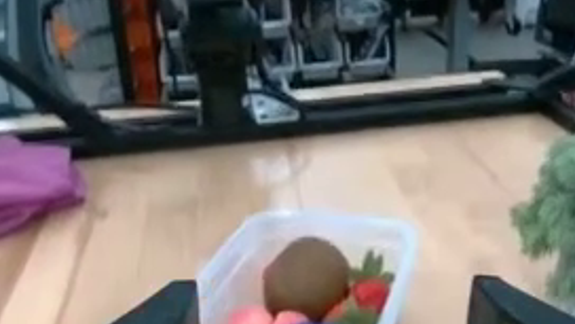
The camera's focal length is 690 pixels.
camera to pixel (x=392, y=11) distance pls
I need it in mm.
2450 millimetres.
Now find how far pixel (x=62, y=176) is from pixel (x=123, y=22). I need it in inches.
87.3 inches.
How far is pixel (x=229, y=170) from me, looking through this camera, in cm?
71.3 centimetres.
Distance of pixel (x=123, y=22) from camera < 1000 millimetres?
No.
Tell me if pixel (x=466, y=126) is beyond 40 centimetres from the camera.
Yes.
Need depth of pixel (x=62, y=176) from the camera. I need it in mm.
644 millimetres.
